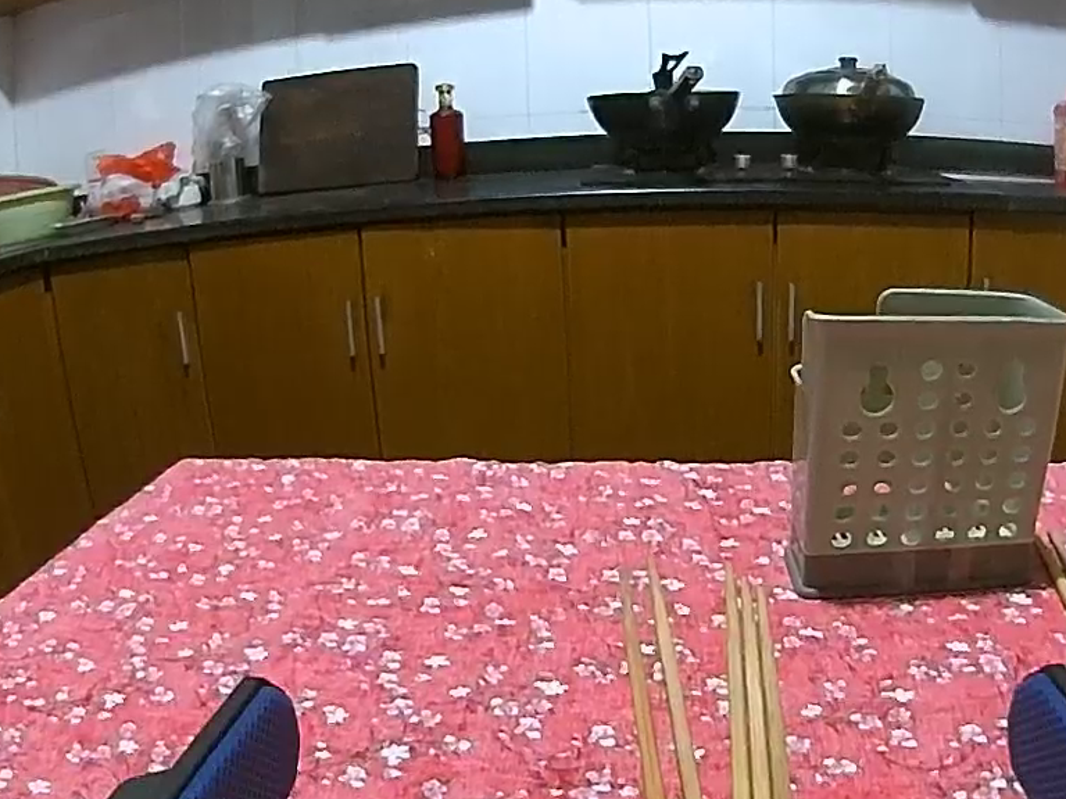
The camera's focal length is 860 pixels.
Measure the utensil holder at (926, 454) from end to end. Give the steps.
Physical size ≈ 15.7 cm
Endpoints: (923, 592), (938, 289)
Apparent size = √((938 − 923)² + (592 − 289)²) = 303 px
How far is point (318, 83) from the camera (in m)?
1.861
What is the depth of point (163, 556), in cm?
44.9
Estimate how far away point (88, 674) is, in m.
0.331
